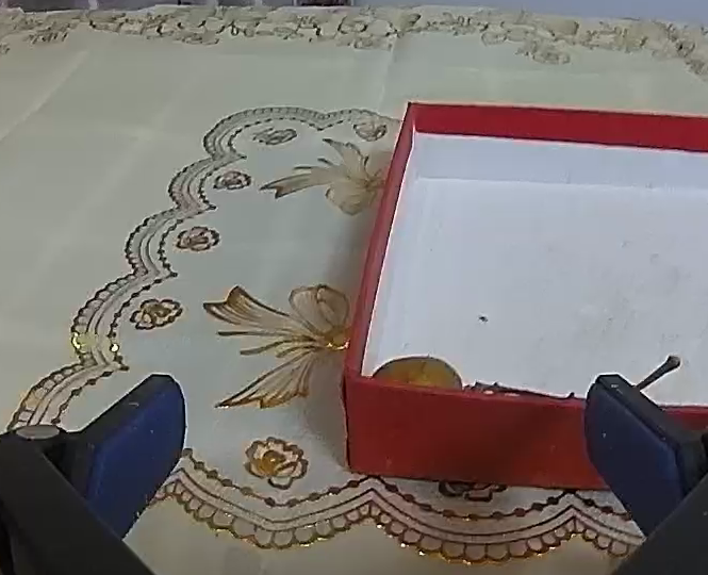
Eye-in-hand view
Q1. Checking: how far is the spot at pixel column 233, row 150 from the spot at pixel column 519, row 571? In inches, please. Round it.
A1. Roughly 10 inches.

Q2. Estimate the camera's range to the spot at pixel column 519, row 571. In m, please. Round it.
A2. Somewhere near 0.18 metres.

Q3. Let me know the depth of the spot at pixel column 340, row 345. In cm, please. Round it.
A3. I'd estimate 26 centimetres.

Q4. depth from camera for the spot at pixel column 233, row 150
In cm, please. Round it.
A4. I'd estimate 39 centimetres.

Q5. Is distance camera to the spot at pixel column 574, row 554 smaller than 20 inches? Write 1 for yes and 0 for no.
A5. 1

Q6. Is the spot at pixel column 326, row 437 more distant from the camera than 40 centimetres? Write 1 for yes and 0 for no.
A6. 0

